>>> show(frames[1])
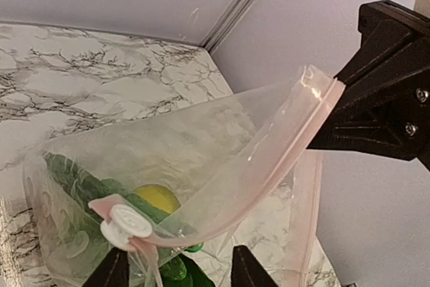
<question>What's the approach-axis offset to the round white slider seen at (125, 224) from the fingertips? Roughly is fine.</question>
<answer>About 6 millimetres.</answer>
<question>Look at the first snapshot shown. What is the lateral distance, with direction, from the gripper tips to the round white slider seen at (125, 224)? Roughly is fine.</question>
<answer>19 millimetres left.</answer>
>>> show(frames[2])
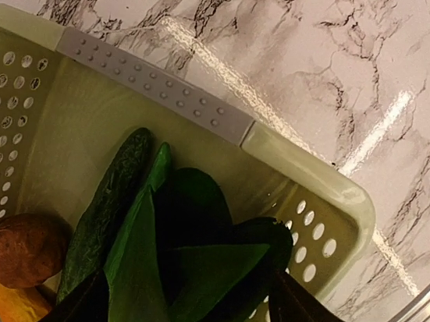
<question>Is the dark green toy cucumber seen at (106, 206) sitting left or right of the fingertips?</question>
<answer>Left, as far as I can tell.</answer>
